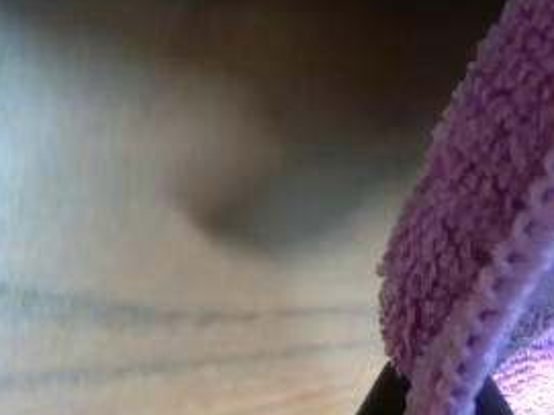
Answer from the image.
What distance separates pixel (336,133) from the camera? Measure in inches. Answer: 4.0
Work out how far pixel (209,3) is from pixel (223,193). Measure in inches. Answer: 1.3
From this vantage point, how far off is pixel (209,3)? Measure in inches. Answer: 3.0
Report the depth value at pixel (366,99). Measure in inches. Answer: 3.9
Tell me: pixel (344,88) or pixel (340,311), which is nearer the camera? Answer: pixel (344,88)
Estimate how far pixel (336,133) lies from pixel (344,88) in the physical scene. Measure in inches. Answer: 0.4
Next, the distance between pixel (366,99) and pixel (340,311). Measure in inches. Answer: 2.4
